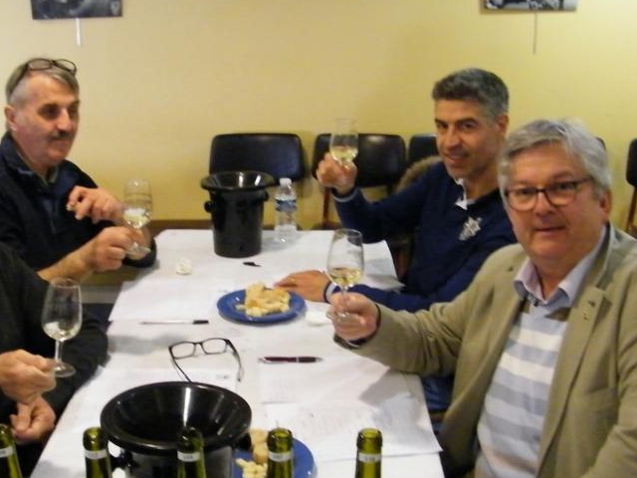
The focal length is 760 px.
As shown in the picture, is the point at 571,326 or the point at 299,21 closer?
the point at 571,326

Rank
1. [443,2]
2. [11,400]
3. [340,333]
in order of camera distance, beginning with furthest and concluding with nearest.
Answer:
[443,2] → [340,333] → [11,400]

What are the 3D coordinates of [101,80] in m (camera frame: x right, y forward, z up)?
(-1.21, 4.21, 0.88)

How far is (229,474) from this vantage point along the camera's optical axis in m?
1.12

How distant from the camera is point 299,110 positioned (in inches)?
169

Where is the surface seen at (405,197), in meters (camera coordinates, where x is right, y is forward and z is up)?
(0.31, 2.76, 0.15)

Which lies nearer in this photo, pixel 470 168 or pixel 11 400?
pixel 11 400

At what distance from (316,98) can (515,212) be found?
2840 mm

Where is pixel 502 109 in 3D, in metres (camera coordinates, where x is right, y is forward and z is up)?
(0.55, 2.33, 0.39)

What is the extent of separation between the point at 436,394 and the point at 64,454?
0.95 m

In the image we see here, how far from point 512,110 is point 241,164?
1514mm

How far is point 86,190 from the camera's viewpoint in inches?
97.3

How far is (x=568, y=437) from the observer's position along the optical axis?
1453 mm

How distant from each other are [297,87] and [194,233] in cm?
149

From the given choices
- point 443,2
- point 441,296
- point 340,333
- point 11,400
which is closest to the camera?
point 11,400

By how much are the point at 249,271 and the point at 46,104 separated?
0.84 metres

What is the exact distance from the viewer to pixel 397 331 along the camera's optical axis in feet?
5.79

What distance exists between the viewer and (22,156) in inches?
94.5

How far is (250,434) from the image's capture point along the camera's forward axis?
1411 mm

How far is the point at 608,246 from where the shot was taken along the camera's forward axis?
4.91 ft

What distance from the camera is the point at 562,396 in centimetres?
146

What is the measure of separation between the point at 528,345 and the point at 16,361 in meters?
1.01

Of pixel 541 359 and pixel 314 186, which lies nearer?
pixel 541 359
